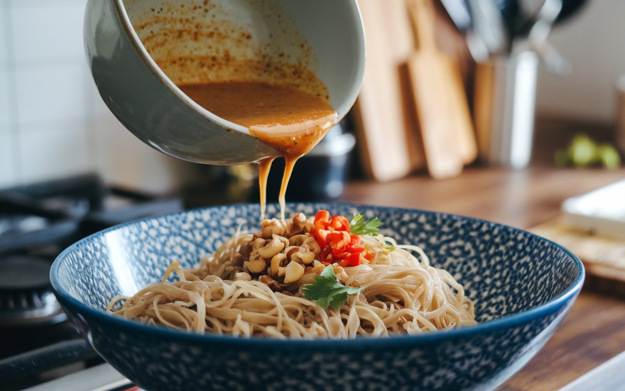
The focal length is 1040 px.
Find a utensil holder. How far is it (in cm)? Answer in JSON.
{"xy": [506, 109], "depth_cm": 135.2}
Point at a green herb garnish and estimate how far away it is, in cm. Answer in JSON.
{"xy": [328, 290], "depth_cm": 59.7}
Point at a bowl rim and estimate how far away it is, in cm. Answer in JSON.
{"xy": [327, 341], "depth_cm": 48.0}
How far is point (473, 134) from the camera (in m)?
1.413
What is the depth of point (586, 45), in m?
1.563
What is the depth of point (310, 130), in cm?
64.2
